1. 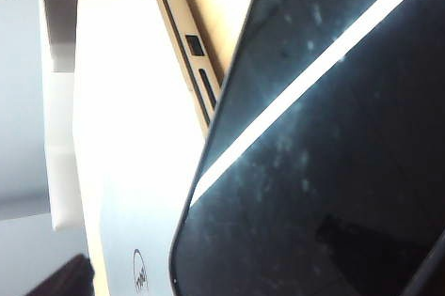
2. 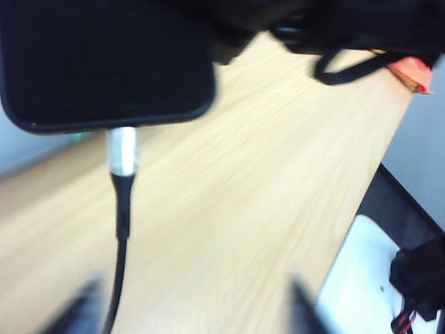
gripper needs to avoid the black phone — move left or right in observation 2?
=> right
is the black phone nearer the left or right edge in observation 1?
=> right
